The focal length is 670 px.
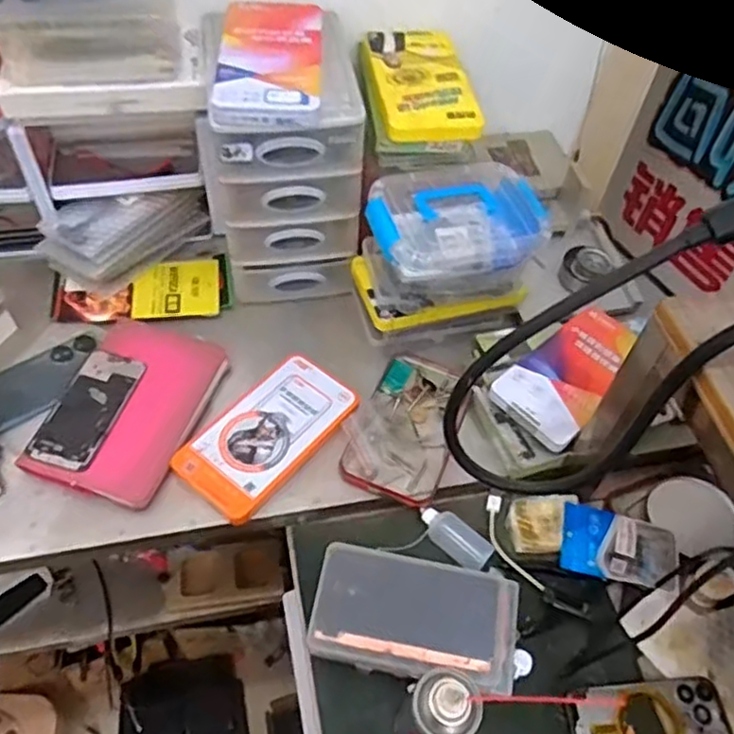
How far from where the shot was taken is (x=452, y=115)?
718mm

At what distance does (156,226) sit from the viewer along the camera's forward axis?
2.698ft

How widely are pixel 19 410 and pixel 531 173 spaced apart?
0.700 meters

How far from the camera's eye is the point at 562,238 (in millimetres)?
895

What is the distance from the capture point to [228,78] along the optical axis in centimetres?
64.1

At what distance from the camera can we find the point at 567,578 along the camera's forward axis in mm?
671

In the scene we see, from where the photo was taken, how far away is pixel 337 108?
2.131 feet

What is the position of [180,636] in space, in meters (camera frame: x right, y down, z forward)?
(-0.339, 0.488, 1.214)

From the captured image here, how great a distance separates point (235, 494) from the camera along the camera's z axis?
2.187 feet

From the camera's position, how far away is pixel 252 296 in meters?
0.829

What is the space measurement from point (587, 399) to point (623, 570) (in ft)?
0.575

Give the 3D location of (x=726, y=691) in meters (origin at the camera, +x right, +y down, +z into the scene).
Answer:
(0.336, 0.303, 0.624)

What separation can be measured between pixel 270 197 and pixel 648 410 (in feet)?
1.406

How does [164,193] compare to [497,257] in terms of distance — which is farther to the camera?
[164,193]

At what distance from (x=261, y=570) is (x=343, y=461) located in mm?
251

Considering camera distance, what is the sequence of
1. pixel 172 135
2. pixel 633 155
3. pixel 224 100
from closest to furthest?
pixel 224 100 → pixel 172 135 → pixel 633 155

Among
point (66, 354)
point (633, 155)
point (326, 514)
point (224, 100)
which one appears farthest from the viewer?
point (633, 155)

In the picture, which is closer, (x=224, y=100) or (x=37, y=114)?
(x=224, y=100)

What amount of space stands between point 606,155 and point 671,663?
69.7 centimetres

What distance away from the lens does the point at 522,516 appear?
0.704 meters

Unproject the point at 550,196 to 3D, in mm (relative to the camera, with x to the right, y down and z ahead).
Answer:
(249, -232, 910)

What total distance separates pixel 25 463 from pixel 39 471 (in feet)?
0.049
